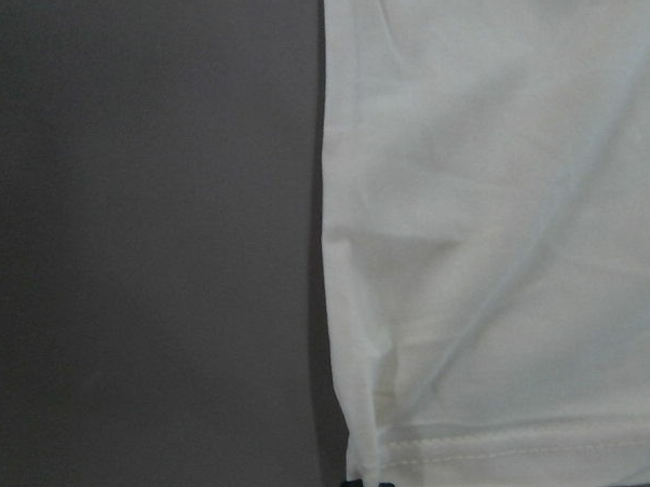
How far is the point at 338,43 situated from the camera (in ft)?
0.518

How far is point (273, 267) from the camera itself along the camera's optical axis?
0.524 feet

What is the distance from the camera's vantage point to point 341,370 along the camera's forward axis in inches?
6.09

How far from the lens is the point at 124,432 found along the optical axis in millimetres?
158

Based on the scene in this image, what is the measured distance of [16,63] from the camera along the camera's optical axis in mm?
154

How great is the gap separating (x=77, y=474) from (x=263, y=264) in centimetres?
8.8

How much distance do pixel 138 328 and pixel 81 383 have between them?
0.97 inches

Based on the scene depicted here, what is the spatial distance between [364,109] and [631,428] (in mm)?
135

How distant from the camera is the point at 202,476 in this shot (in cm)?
16.0

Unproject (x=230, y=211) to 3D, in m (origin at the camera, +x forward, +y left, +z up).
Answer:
(0.158, 0.030, 0.010)

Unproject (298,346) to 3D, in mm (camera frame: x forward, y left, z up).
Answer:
(161, 8, -33)

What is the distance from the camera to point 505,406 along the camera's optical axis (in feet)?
0.527

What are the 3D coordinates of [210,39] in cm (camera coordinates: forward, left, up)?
(15.7, 3.6, 6.4)

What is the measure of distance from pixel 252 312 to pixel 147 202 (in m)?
0.047

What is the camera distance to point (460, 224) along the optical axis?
16.1cm

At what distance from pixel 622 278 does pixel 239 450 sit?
5.39 inches

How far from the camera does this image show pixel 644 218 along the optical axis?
0.164 m

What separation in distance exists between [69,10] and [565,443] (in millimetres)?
208
